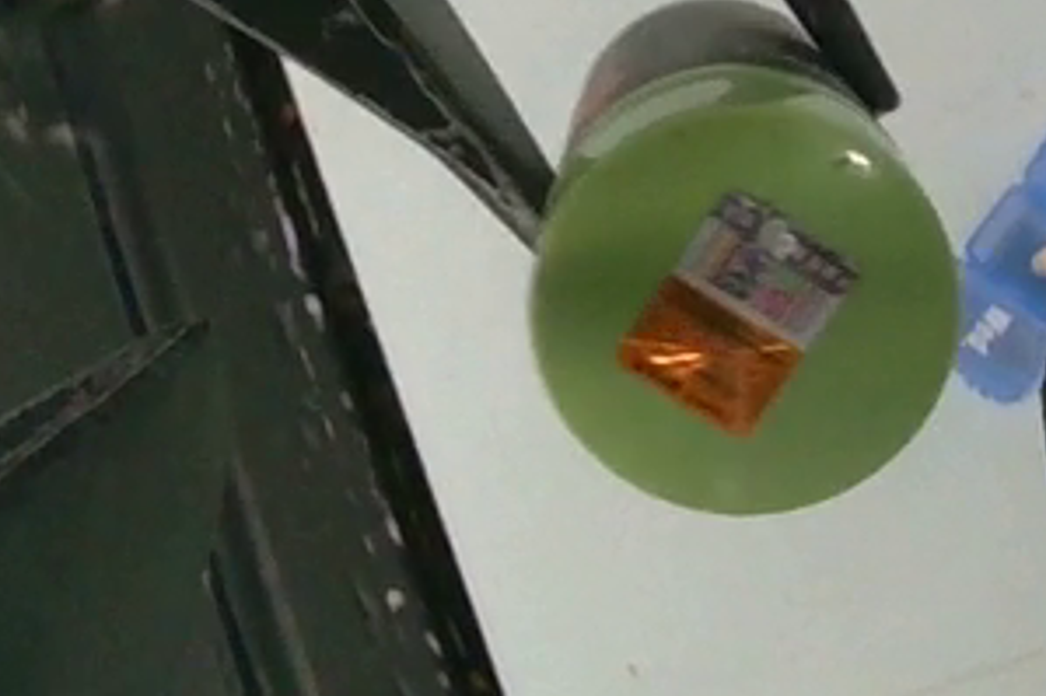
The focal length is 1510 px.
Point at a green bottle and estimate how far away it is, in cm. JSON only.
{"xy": [746, 271], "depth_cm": 16.9}
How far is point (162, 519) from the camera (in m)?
0.13
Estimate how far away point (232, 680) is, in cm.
45.6
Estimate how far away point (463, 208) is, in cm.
48.8
